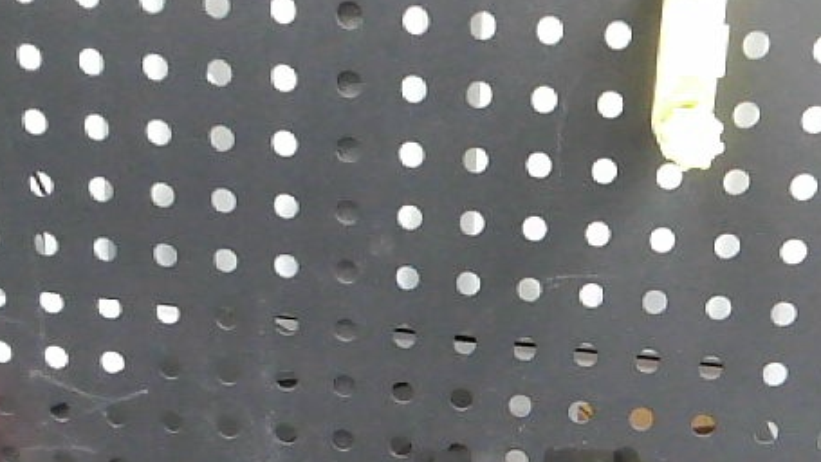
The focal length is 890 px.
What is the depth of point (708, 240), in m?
0.222
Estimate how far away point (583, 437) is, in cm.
23.8
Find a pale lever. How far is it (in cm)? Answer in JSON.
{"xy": [693, 44], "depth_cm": 19.5}
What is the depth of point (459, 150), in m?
0.222
